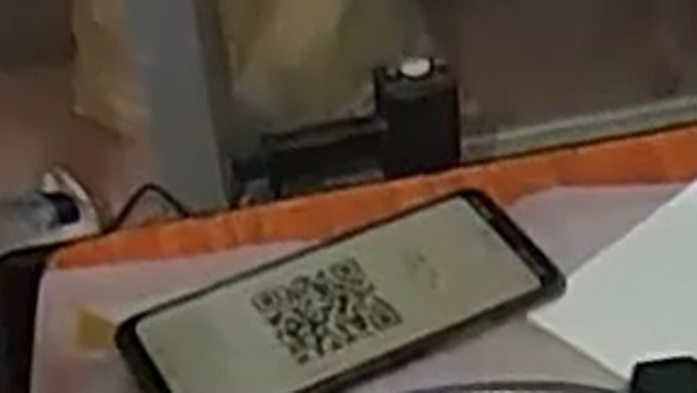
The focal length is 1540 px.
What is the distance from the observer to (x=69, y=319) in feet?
2.139

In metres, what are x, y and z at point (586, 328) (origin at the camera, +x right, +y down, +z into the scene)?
(0.096, 0.053, 0.613)

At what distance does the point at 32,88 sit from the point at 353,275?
4.073 ft

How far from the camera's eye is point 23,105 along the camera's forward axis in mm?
1795

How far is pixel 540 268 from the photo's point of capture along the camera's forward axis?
2.059 ft

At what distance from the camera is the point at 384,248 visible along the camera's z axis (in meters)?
0.640

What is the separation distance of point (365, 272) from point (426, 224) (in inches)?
1.48

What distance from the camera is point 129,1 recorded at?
144.1 cm

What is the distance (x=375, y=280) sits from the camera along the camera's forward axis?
0.625 metres

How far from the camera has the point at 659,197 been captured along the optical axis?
26.56 inches

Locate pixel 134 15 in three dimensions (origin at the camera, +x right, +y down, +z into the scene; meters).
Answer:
(-0.194, -0.166, 1.452)

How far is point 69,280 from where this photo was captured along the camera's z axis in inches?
26.13

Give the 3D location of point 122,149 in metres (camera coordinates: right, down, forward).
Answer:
(-0.234, -0.049, 1.653)

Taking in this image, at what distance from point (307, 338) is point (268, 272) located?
0.042 m

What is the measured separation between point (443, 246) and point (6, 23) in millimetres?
1524

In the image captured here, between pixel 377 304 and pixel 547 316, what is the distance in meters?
0.069

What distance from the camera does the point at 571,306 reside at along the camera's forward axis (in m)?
0.618

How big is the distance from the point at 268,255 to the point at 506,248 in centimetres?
10.2
